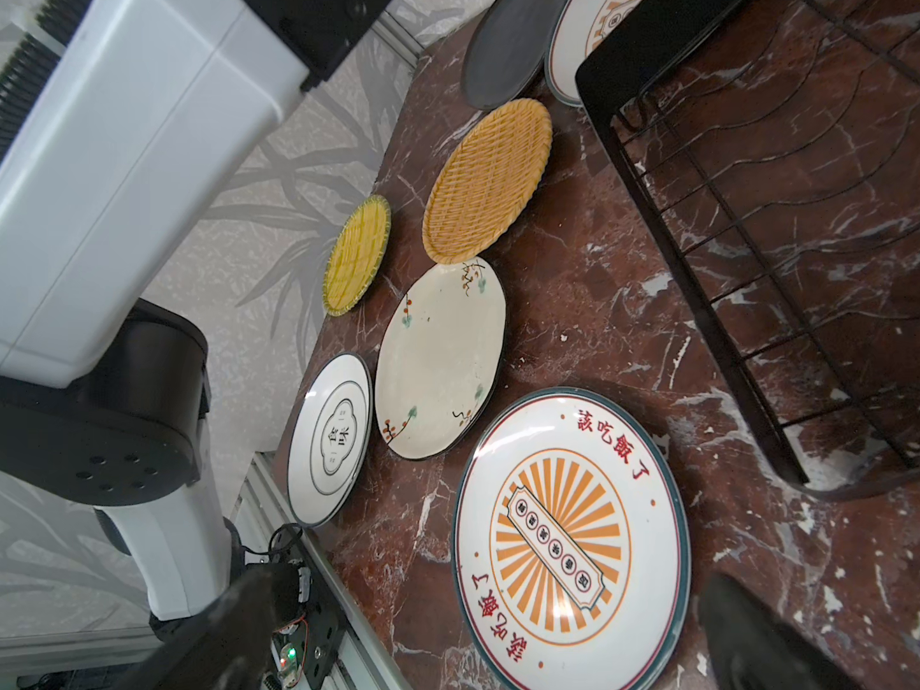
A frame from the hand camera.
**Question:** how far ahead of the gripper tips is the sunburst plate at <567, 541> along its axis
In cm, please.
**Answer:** approx. 13.6 centimeters

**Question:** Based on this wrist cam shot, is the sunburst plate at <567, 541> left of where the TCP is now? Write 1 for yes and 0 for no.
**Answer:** 0

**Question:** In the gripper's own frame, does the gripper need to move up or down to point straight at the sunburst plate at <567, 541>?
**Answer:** down

